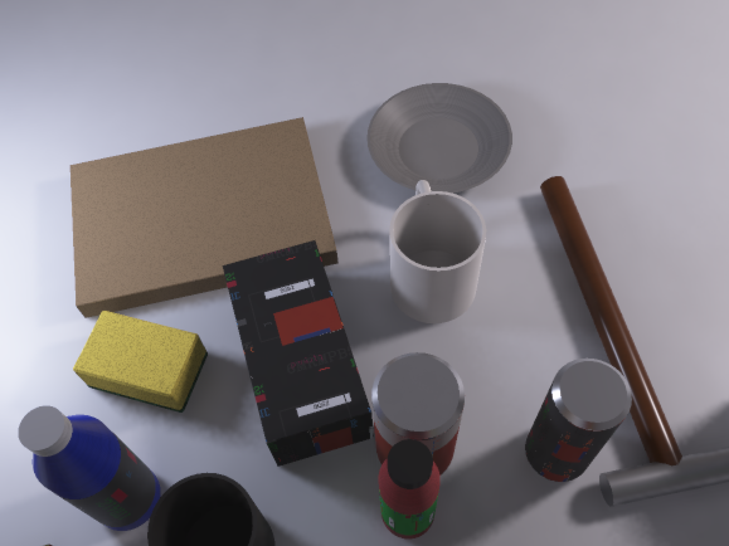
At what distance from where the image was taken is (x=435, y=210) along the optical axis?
2.200ft

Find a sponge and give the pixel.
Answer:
(141, 361)

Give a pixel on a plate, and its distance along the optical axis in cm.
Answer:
(440, 137), 79.9 cm

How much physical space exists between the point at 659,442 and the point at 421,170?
34.9 cm

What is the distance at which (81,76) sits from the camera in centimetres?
87.7

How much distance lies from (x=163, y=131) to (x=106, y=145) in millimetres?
63

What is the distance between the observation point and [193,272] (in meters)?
0.700

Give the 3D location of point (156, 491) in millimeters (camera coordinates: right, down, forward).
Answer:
(-172, 181, 606)

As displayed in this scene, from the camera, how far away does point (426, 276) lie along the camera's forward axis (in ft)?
2.033

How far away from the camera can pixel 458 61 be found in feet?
2.828

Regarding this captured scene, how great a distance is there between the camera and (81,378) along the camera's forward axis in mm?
648

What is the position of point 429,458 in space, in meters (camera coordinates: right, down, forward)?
(0.043, 0.121, 0.483)

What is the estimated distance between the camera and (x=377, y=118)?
79.4 centimetres

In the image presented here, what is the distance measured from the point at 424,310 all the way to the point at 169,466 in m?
0.261

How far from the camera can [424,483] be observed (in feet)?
1.598
